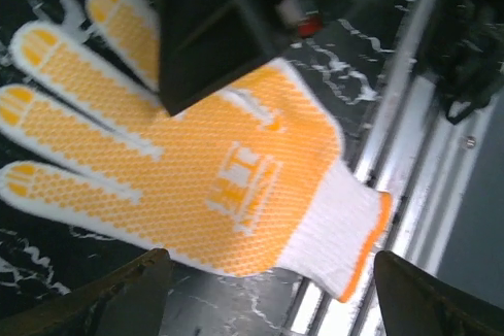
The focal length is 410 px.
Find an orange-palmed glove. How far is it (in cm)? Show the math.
Location: (238, 183)
Edges: (47, 88), (390, 202)
Size in the image = sqrt((390 - 47)^2 + (202 - 88)^2) = 361 px
Actual size ≈ 21.4 cm
Distance from the camera = focal length * actual size / size in the image = 410 * 21.4 / 361 = 24.3 cm
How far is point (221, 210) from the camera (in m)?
0.229
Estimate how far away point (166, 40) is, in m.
0.178
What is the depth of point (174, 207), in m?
0.221
